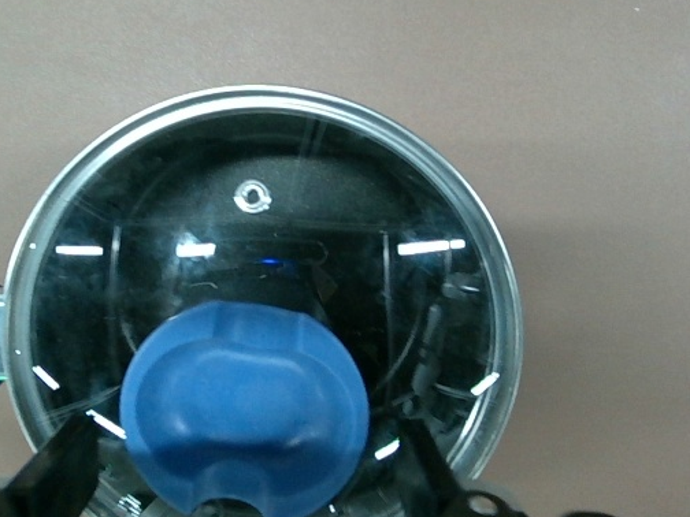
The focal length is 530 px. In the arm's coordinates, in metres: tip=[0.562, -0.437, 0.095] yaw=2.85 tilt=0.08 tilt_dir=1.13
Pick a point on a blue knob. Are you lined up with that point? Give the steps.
Blue knob: pixel (245, 408)
Where the gripper would land: (248, 429)
Error right in the picture: about 0.003 m
Error up in the picture: about 0.023 m
Picture right, in the arm's axes = (cos(yaw), sin(yaw)) = (cos(2.85), sin(2.85)) = (-0.958, 0.287)
Picture up, in the arm's axes = (-sin(yaw), cos(yaw)) = (-0.287, -0.958)
Move = error right * picture right + error up * picture up = 0.003 * (-0.958, 0.287) + 0.023 * (-0.287, -0.958) = (-0.009, -0.021) m
New position = tip + move = (0.562, -0.437) + (-0.009, -0.021) = (0.553, -0.458) m
Distance to move = sqrt((-0.009)^2 + (-0.021)^2) = 0.023 m
Lined up (within 0.02 m)? 0.023 >= 0.02, so no
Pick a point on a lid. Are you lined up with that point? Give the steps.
Lid: pixel (267, 196)
Where the gripper would land: (248, 429)
Error right in the picture: about 0.007 m
Error up in the picture: about 0.071 m
Picture right, in the arm's axes = (cos(yaw), sin(yaw)) = (cos(2.85), sin(2.85)) = (-0.958, 0.287)
Picture up, in the arm's axes = (-sin(yaw), cos(yaw)) = (-0.287, -0.958)
Move = error right * picture right + error up * picture up = 0.007 * (-0.958, 0.287) + 0.071 * (-0.287, -0.958) = (-0.027, -0.066) m
New position = tip + move = (0.562, -0.437) + (-0.027, -0.066) = (0.535, -0.503) m
Distance to move = sqrt((-0.027)^2 + (-0.066)^2) = 0.071 m
Lined up (within 0.02 m)? 0.071 >= 0.02, so no
